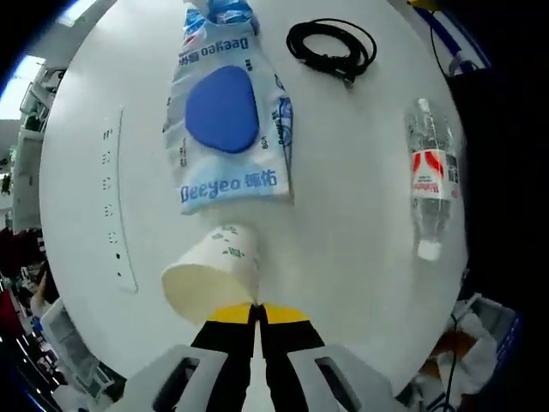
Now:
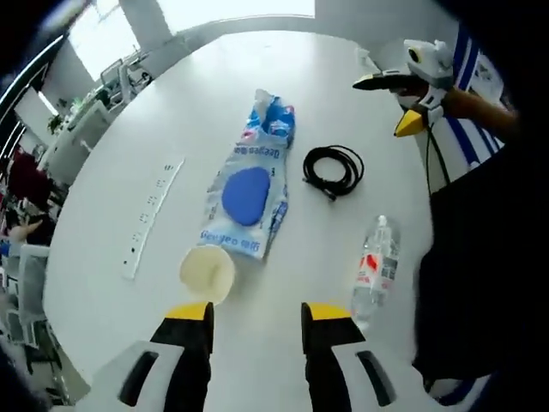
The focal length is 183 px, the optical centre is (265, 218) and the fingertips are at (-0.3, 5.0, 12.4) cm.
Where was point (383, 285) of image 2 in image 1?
[452, 193]
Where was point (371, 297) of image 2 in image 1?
[443, 211]
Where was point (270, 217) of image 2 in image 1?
[273, 125]
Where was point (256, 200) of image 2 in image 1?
[240, 110]
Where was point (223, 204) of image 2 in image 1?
[193, 136]
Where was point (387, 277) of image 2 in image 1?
[453, 181]
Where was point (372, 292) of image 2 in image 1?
[443, 203]
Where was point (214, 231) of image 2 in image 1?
[196, 181]
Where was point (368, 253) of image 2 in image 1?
[424, 150]
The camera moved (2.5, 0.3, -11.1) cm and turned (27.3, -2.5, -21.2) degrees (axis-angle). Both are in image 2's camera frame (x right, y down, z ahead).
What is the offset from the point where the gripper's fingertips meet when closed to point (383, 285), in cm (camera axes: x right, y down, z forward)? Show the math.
In image 1: (452, 193)
Lens distortion: too large to triangulate
Depth ≈ 20.0 cm
Right of the camera ≈ 16.1 cm
Down from the camera ≈ 9.2 cm
From the fingertips = (right, down, depth) − fingertips = (16.1, 9.2, 20.0) − (-0.3, 5.0, 12.4) = (16.4, 4.2, 7.6) cm
Is that point where the fingertips would close? no
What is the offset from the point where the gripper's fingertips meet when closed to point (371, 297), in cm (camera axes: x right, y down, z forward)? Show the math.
In image 1: (443, 211)
Lens distortion: too large to triangulate
Depth ≈ 20.8 cm
Right of the camera ≈ 15.0 cm
Down from the camera ≈ 11.1 cm
From the fingertips = (right, down, depth) − fingertips = (15.0, 11.1, 20.8) − (-0.3, 5.0, 12.4) = (15.3, 6.1, 8.4) cm
Is that point where the fingertips would close? no
